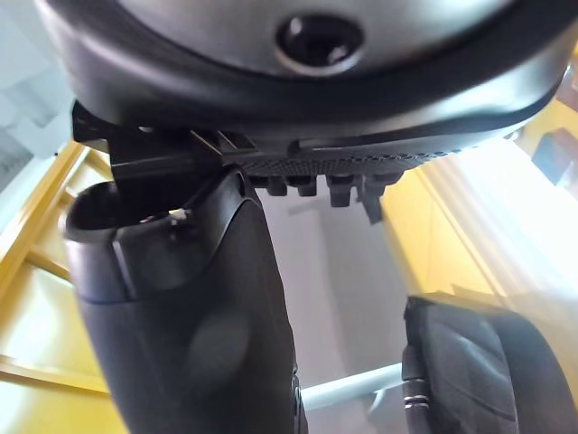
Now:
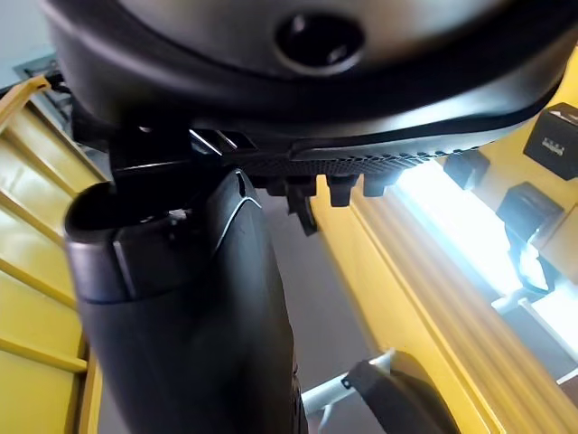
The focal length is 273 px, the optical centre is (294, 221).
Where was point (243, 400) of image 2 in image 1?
on the gripper
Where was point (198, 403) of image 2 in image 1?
on the gripper
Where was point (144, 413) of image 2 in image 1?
on the gripper
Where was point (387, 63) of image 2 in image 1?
on the gripper
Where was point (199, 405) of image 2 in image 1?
on the gripper
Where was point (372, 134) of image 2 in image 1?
on the gripper
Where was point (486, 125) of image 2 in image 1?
on the gripper
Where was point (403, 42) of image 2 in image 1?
on the gripper
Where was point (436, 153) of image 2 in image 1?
on the gripper
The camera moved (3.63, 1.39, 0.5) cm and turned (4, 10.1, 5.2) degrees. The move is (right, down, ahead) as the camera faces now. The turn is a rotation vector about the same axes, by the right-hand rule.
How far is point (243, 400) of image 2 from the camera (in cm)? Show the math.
Match in image 1: it moves with the camera, so can't triangulate
Depth by eye ≈ 5.8 cm
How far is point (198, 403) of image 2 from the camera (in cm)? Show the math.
Match in image 1: it moves with the camera, so can't triangulate
Depth by eye ≈ 5.2 cm
